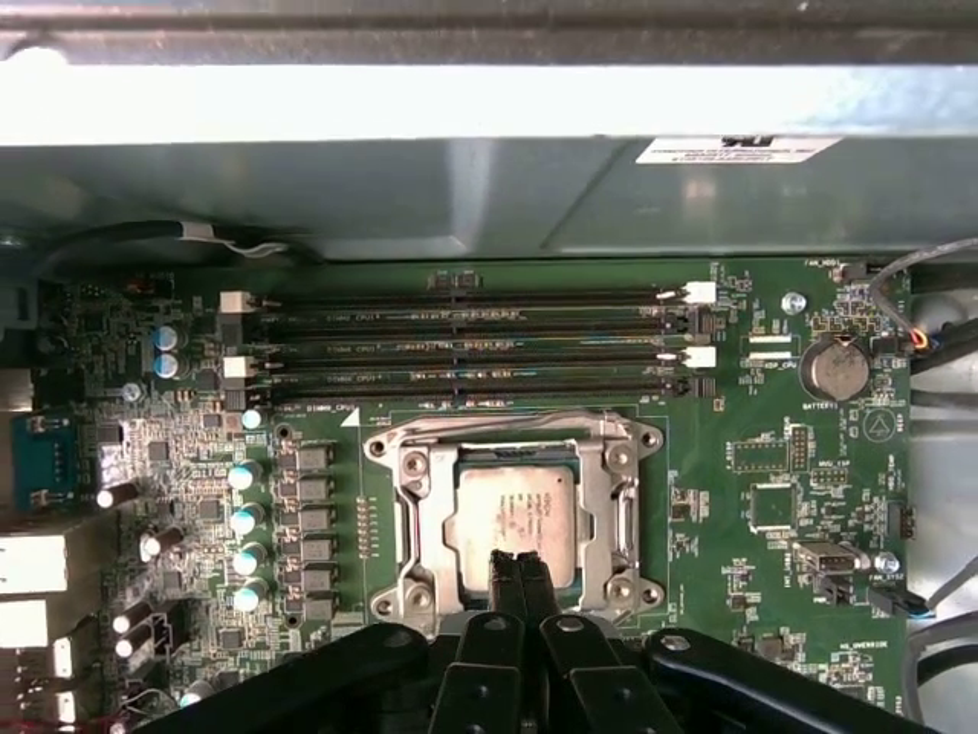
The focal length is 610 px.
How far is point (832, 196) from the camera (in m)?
0.135
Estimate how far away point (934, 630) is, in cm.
19.9
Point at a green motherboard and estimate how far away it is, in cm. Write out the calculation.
Location: (764, 461)
Edges: (80, 484), (905, 484)
Apparent span = 905 - 80 = 825 px
Physical span ≈ 29.6 cm
Depth = focal length * physical span / apparent span = 610 * 29.6 / 825 = 21.9 cm
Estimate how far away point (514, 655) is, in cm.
10.0
